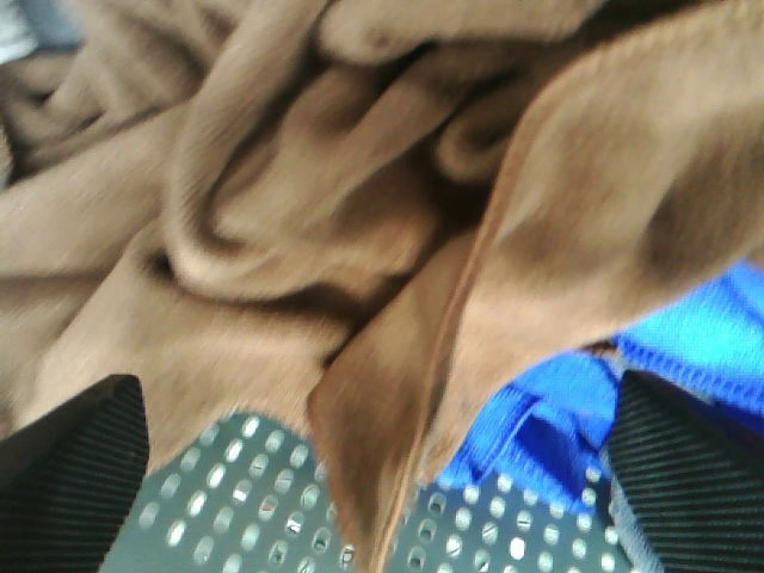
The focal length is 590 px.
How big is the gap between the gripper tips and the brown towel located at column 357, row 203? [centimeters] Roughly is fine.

5 cm.

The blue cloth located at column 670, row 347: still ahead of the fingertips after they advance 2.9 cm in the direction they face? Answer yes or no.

Yes.

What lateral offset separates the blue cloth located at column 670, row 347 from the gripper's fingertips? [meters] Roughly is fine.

Right 0.08 m.

